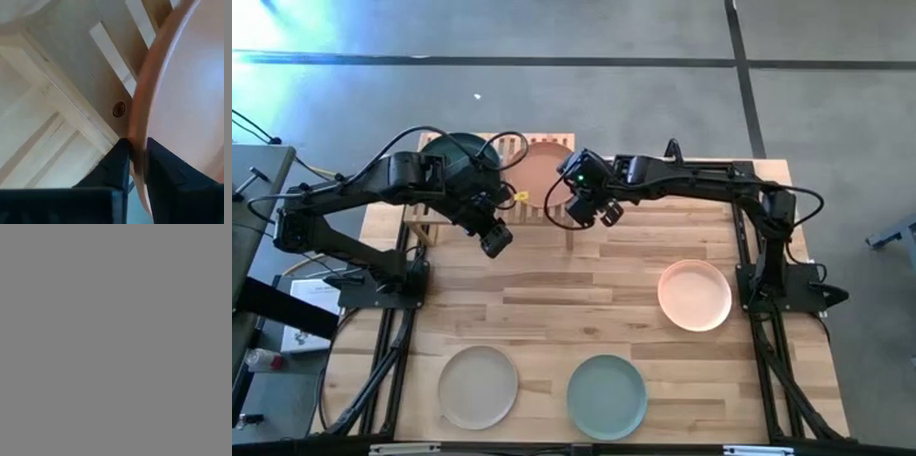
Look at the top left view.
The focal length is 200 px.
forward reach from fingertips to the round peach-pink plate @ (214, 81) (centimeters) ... 6.4
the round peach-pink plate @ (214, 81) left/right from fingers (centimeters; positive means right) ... 6.6
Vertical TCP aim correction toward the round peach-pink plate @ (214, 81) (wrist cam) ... up
